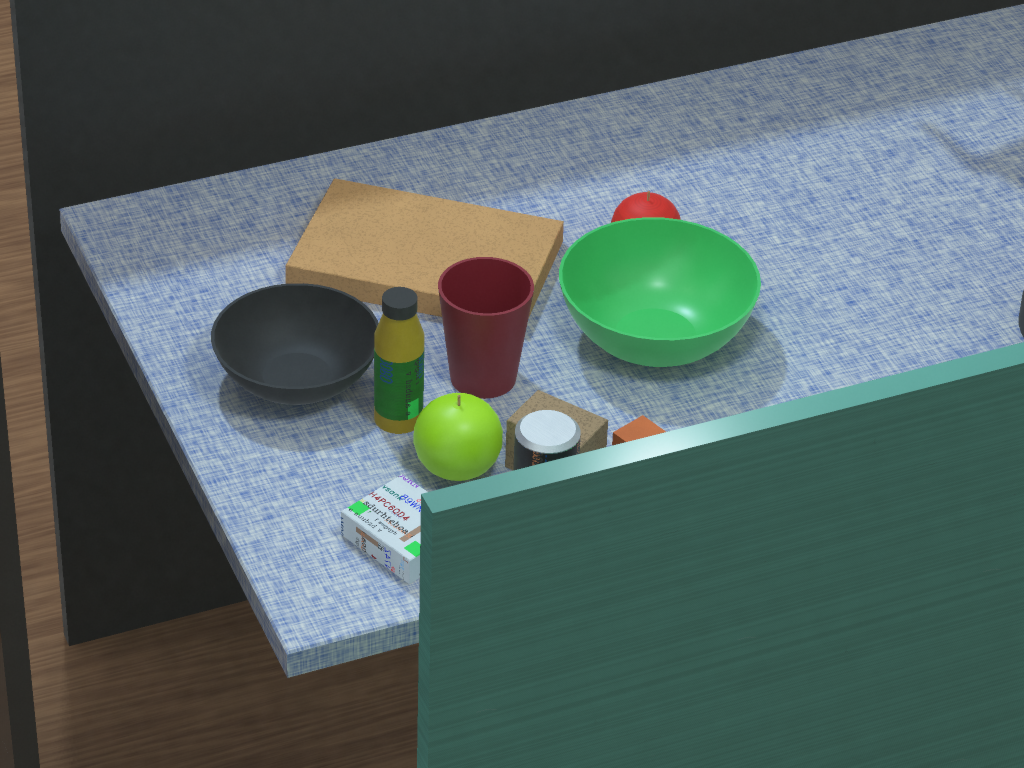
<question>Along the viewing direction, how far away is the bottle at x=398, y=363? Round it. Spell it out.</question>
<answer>Two hundred sixty-five centimetres</answer>
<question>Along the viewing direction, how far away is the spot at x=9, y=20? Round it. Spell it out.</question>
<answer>Four hundred thirty-five centimetres</answer>
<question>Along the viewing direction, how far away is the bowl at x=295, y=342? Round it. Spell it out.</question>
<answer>Two hundred seventy-eight centimetres</answer>
